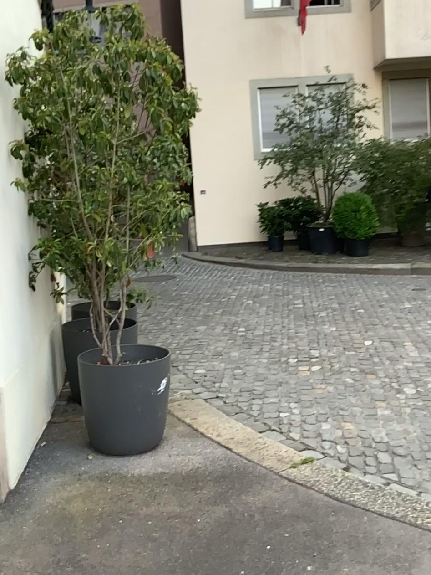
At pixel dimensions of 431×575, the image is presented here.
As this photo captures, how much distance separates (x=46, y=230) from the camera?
476 centimetres

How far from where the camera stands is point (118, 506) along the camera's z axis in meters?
3.45

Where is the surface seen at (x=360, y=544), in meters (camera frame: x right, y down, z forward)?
(0.60, 1.06, 3.02)

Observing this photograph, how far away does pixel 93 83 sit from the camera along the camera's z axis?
13.6 ft

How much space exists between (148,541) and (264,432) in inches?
58.2

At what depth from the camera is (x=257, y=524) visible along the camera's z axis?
3.23 meters

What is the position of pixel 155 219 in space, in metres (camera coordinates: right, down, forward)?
(-0.36, -0.40, 4.30)

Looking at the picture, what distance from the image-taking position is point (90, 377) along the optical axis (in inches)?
161

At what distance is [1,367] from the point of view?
3625 millimetres

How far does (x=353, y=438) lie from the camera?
4280 mm

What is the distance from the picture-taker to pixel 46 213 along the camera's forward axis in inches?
187

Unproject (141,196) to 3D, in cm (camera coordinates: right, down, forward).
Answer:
(-42, -53, 418)

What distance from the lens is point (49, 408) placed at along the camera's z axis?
4.95m
